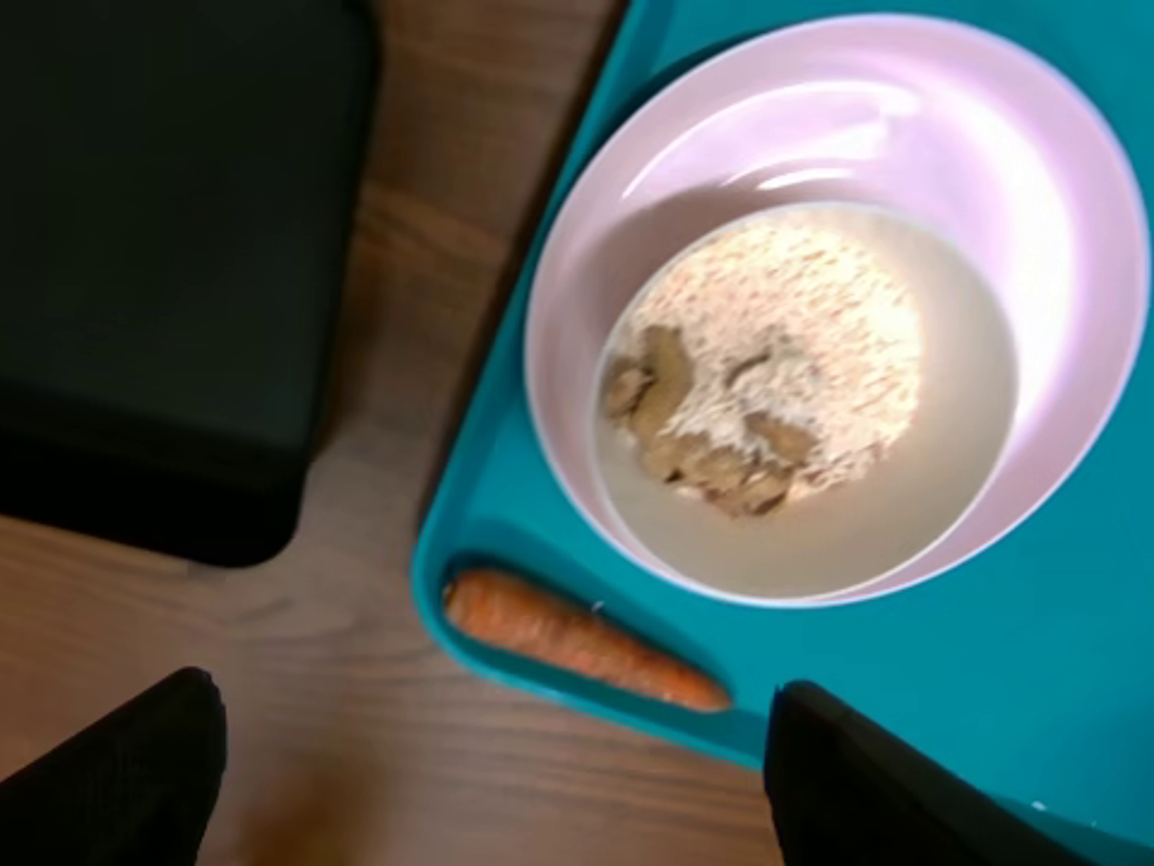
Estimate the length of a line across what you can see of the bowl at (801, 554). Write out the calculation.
Physical span ≈ 12.1 cm
Opposite edges: (801, 205), (801, 604)
Span in pixels = 604 − 205 = 399 px
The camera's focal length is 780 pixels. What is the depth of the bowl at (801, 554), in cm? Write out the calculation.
Depth = focal length × physical span ÷ span in pixels = 780 × 12.1 ÷ 399 = 23.7 cm
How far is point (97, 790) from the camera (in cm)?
6.8
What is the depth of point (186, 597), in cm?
31.3
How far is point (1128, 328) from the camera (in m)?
0.235
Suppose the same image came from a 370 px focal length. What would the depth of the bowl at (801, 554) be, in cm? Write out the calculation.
Depth = focal length × physical span ÷ span in pixels = 370 × 12.1 ÷ 399 = 11.2 cm
